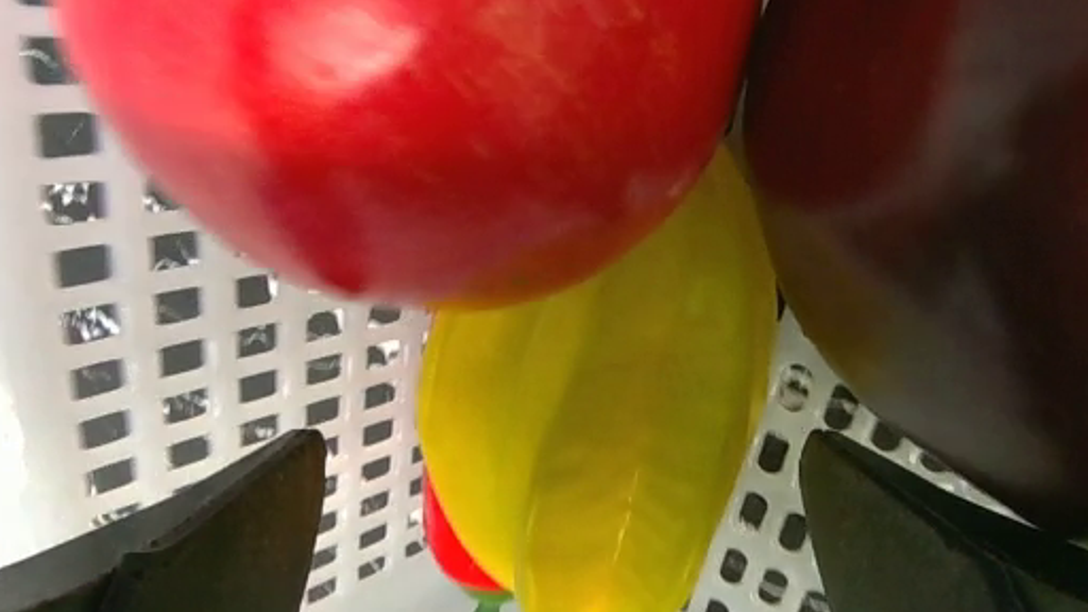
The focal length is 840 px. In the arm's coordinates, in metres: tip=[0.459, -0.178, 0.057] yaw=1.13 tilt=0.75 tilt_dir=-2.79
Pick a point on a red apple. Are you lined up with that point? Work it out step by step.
Red apple: pixel (417, 41)
Where the gripper would land if lowered straight down: (562, 452)
Offset right in the picture ≈ 0.012 m, ignoring height (the point only appears left of the landing spot because of the viewpoint)
Offset up in the picture ≈ 0.071 m
Picture right, in the arm's axes = (cos(yaw), sin(yaw)) = (cos(1.13), sin(1.13)) = (0.427, 0.904)
Picture up, in the arm's axes = (-sin(yaw), cos(yaw)) = (-0.904, 0.427)
Move = offset right * picture right + offset up * picture up = 0.012 * (0.427, 0.904) + 0.071 * (-0.904, 0.427) = (-0.059, 0.041) m
New position = tip + move = (0.459, -0.178) + (-0.059, 0.041) = (0.400, -0.137) m
Length of the move = sqrt((-0.059)^2 + 0.041^2) = 0.072 m
Lined up (within 0.02 m)? 0.072 >= 0.02, so no
